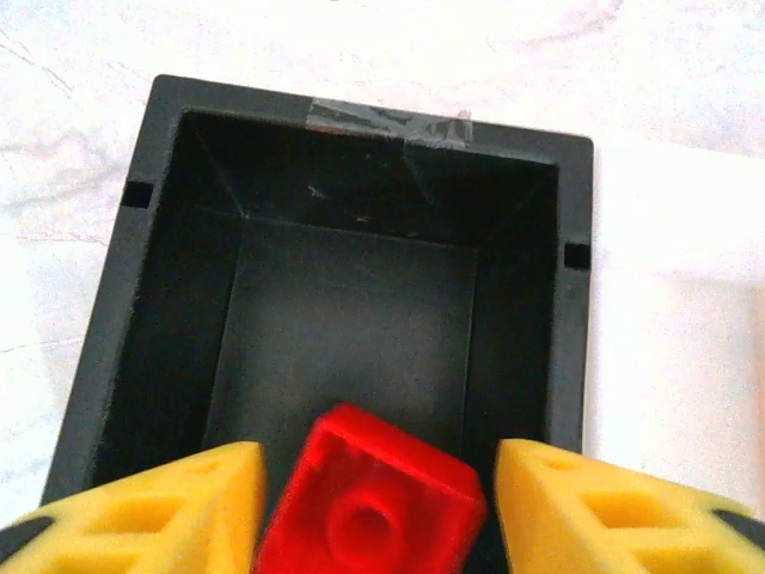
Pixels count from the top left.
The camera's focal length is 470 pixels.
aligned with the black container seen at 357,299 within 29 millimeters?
yes

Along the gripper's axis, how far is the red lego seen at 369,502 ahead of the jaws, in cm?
1.8

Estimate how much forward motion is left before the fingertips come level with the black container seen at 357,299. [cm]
10.2

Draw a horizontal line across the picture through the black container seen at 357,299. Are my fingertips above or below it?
below

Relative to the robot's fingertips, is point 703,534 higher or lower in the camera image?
lower

